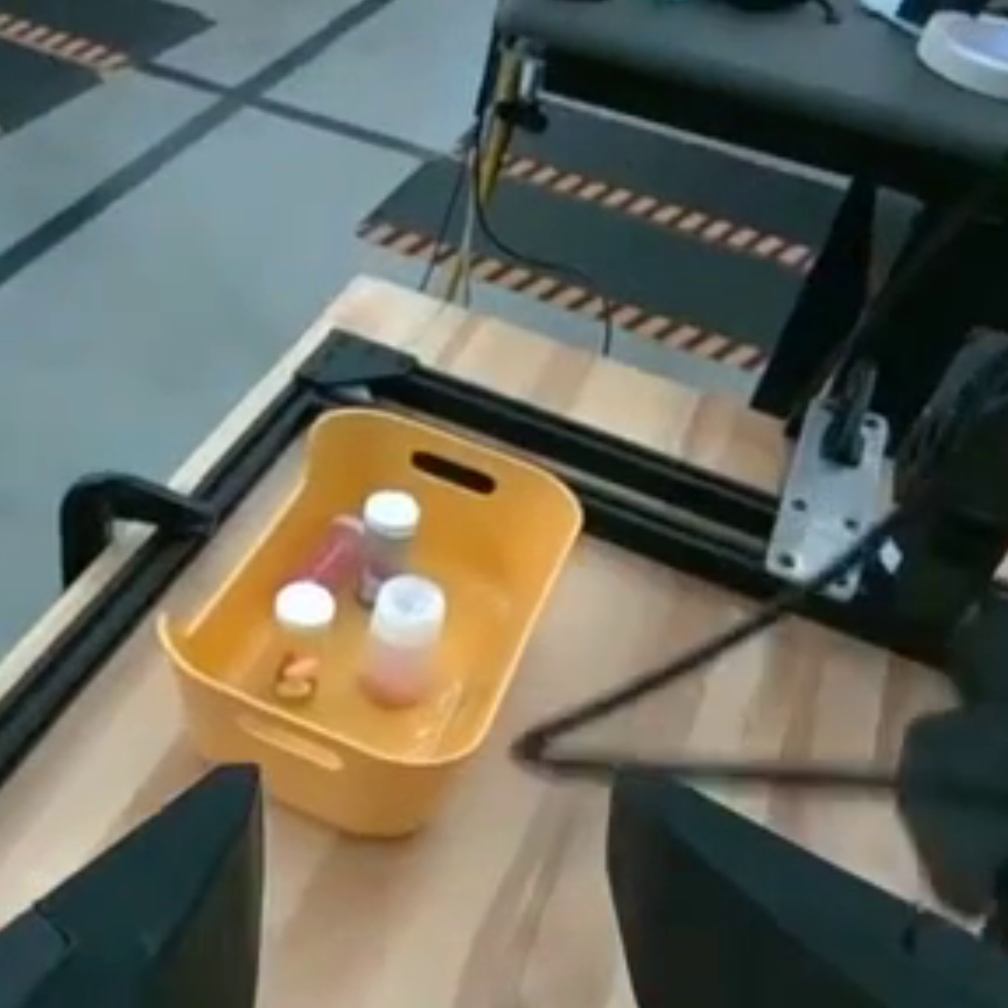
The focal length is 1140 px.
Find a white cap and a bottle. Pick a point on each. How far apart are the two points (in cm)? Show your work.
White cap: at (393, 516), depth: about 55.6 cm
Bottle: at (411, 603), depth: about 52.2 cm
Gap across the image: about 4.4 cm
Depth gap = 55.6 - 52.2 = 3.4 cm
Total distance = sqrt(gap across the image^2 + depth gap^2) = sqrt(4.4^2 + 3.4^2) = 5.6 cm
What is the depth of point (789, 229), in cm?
262.2
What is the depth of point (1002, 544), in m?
0.572
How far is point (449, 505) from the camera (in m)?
0.597
